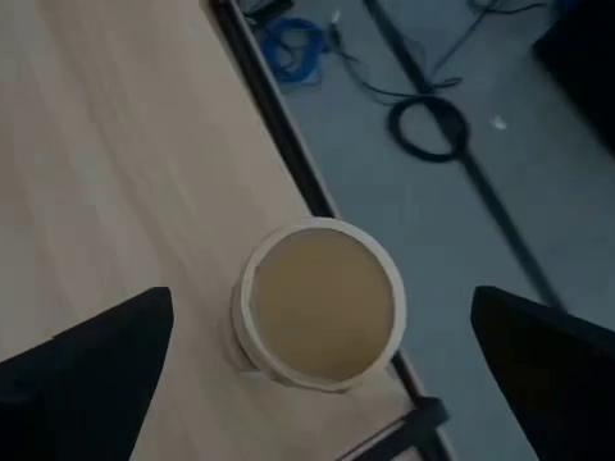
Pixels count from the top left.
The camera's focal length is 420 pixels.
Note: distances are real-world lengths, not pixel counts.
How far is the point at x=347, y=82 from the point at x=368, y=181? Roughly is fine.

389 mm

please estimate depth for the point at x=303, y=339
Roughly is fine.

134 mm

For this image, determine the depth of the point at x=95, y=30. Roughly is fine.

270 mm

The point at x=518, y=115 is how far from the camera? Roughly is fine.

1683 mm

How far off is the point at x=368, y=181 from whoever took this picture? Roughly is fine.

1392 mm

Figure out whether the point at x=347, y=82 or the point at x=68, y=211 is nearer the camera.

the point at x=68, y=211

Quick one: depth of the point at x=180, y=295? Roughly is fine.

231 mm

